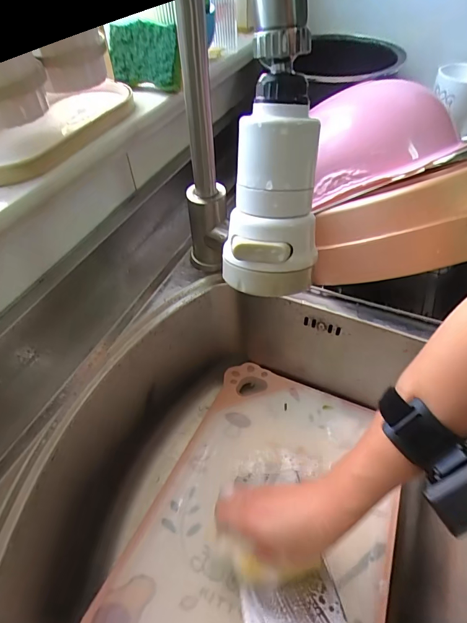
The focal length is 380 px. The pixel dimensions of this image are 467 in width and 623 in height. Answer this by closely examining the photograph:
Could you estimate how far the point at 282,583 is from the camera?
32.4 cm

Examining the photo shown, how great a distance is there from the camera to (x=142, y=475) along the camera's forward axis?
1.619 ft

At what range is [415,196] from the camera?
0.38m

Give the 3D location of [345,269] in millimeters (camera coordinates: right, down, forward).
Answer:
(126, -47, 427)

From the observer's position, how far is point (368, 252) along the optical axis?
1.336 feet

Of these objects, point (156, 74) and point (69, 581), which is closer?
point (69, 581)

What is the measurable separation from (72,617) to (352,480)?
0.32 m

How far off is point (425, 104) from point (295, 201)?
38.9cm

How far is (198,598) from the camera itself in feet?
1.17

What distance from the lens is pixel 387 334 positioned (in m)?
0.42

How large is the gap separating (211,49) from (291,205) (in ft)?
1.60

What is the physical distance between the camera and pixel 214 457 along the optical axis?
460 mm

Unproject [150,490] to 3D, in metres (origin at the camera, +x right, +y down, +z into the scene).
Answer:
(-0.108, 0.233, 0.493)

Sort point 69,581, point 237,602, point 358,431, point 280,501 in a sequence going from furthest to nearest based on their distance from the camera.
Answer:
point 358,431 > point 69,581 > point 237,602 > point 280,501

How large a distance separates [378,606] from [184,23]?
53.8 cm

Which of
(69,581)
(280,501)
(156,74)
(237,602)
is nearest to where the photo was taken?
(280,501)

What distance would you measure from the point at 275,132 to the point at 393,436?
8.95 inches

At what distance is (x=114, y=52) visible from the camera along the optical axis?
45.4 cm

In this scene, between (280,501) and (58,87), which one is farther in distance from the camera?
(58,87)

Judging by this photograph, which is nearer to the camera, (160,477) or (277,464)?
(277,464)

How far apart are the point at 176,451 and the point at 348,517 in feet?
0.95

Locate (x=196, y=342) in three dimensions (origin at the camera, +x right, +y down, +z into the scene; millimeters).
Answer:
(-51, 41, 512)

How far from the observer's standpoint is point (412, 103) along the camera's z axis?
0.45 meters
